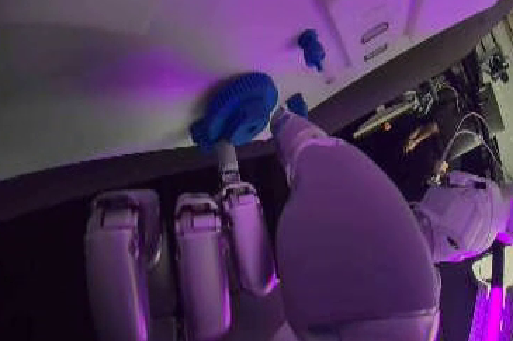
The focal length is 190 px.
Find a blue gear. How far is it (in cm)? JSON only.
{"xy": [242, 108], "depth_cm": 12.5}
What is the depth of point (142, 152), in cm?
14.4
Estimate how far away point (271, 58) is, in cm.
11.9
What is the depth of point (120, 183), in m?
0.18
